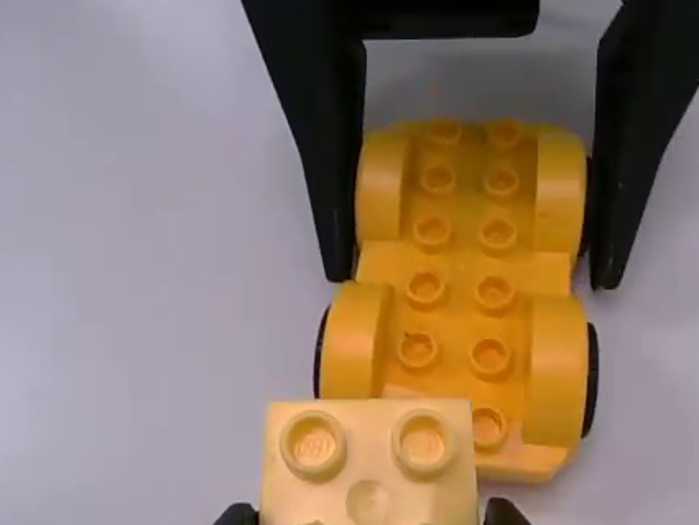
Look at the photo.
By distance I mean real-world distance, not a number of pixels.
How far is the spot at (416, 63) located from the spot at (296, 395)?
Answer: roughly 12.4 centimeters
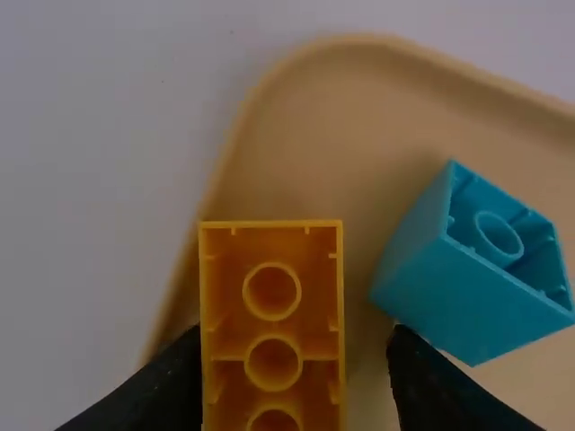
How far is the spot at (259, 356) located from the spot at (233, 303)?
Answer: roughly 1.3 centimeters
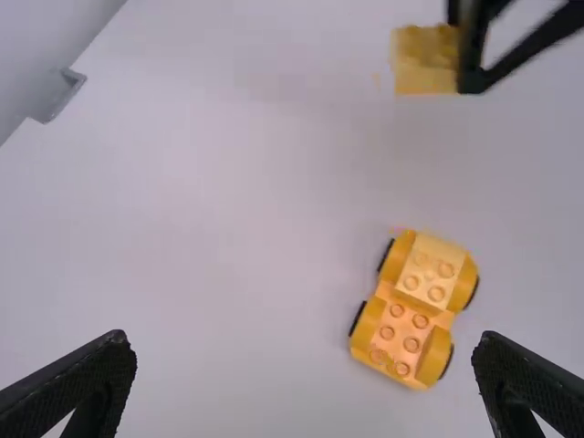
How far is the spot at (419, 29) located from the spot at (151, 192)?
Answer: roughly 24.2 centimeters
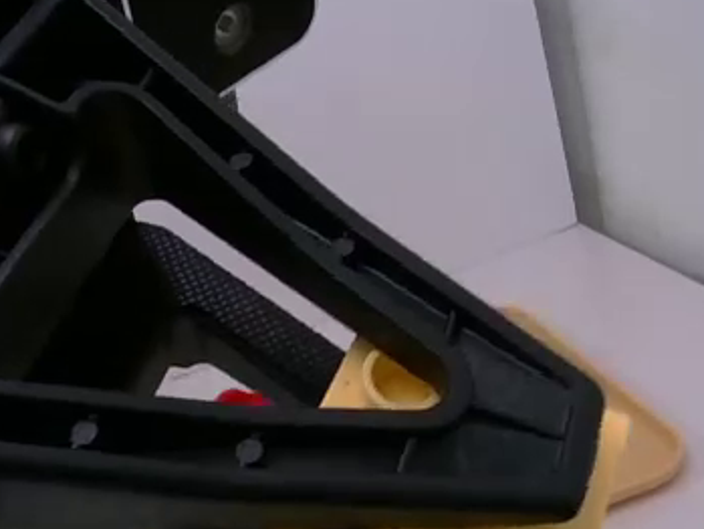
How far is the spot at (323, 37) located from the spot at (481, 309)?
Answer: roughly 65.1 centimeters
